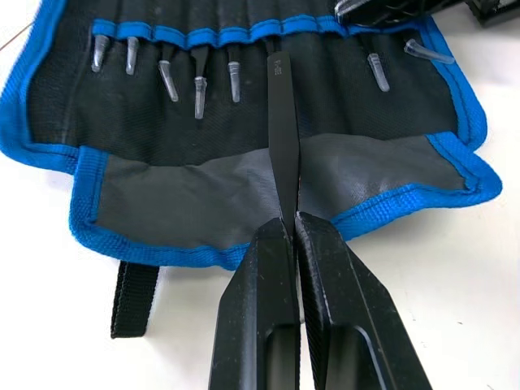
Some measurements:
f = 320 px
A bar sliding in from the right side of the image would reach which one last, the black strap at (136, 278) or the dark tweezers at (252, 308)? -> the black strap
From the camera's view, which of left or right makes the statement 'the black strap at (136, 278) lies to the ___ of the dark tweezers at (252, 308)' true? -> left
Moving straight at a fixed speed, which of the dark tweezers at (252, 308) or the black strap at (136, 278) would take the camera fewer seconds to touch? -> the dark tweezers
